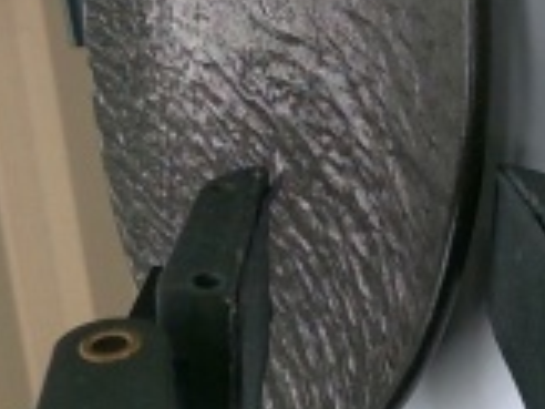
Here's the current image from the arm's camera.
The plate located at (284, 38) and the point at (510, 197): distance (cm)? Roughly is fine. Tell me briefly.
Roughly 9 cm.

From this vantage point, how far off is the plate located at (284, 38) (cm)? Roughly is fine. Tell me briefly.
The plate located at (284, 38) sits about 17 cm away.

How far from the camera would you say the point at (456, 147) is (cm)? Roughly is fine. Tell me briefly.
The depth is 10 cm.

